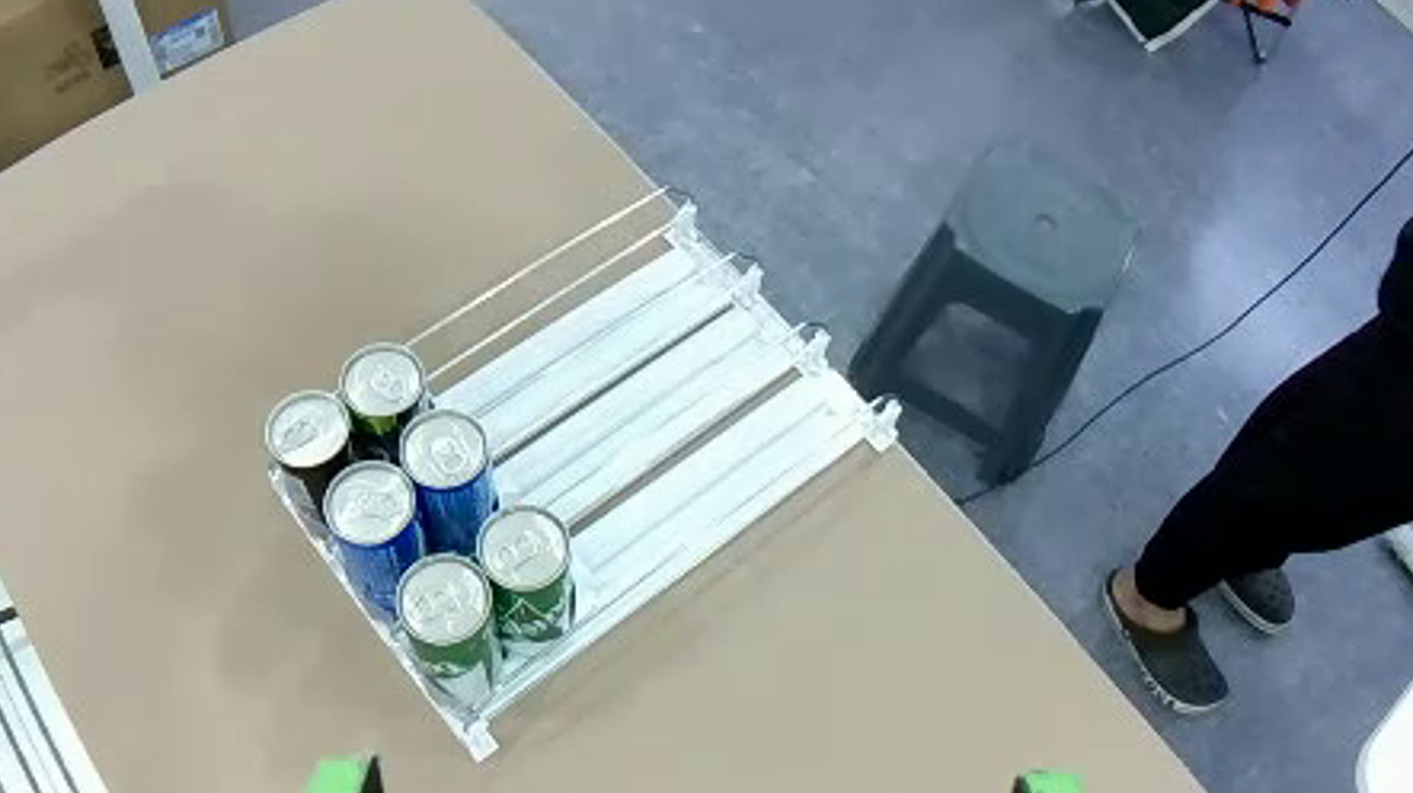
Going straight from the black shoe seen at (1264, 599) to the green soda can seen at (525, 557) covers 156 centimeters.
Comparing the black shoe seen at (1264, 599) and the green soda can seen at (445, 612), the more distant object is the black shoe.
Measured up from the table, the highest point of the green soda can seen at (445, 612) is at 13 centimeters.
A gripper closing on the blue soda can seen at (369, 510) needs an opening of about 5 centimeters.
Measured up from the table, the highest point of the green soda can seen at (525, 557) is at 14 centimeters.
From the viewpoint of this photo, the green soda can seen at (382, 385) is 68 centimeters away.
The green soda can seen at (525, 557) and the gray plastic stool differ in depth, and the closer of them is the green soda can.
